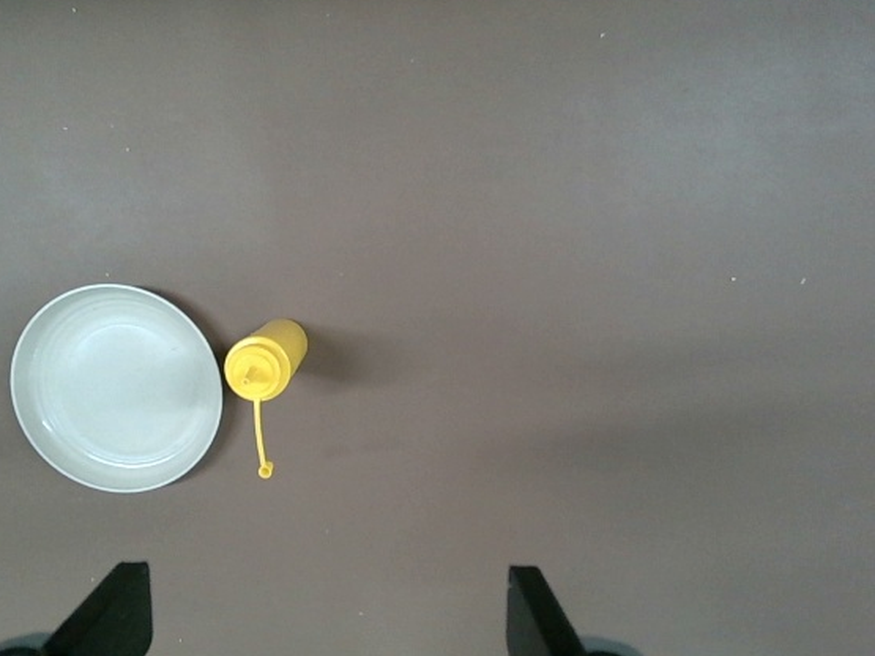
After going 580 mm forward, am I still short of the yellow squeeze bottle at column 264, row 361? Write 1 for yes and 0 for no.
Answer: 0
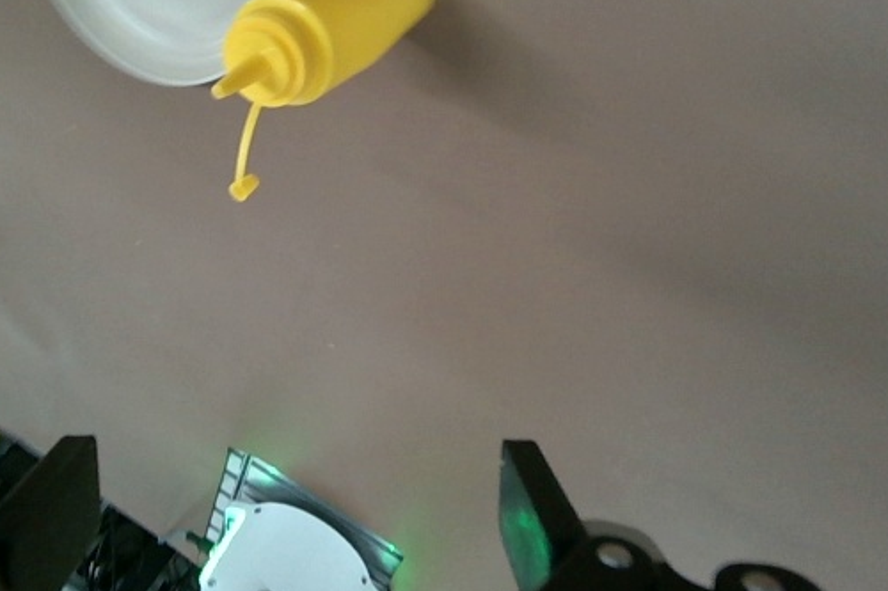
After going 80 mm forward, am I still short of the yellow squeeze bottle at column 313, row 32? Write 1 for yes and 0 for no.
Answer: 1
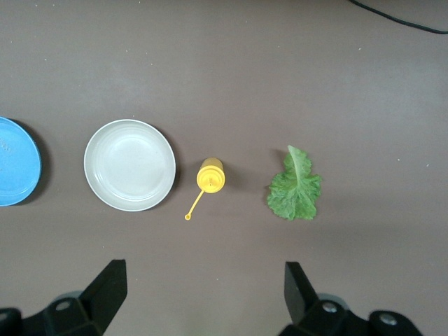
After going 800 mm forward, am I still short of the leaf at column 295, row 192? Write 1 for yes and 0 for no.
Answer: 0
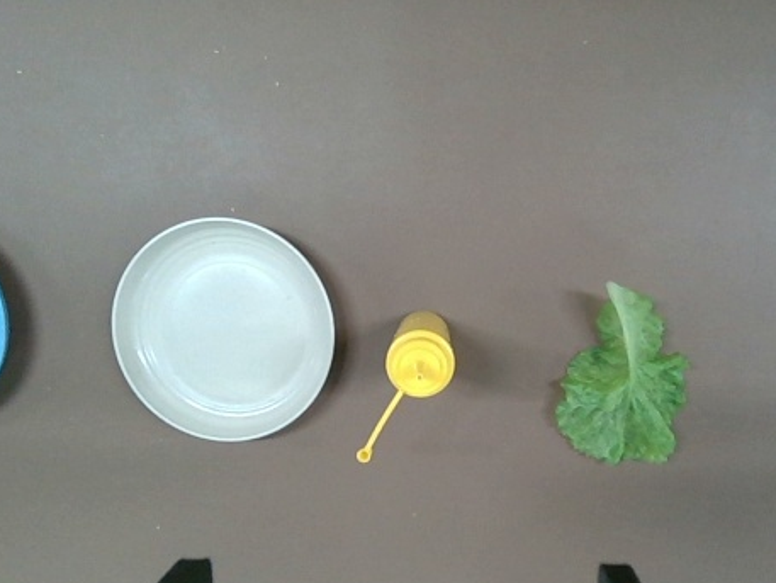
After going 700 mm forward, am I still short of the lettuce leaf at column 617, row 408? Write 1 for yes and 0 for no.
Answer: 0
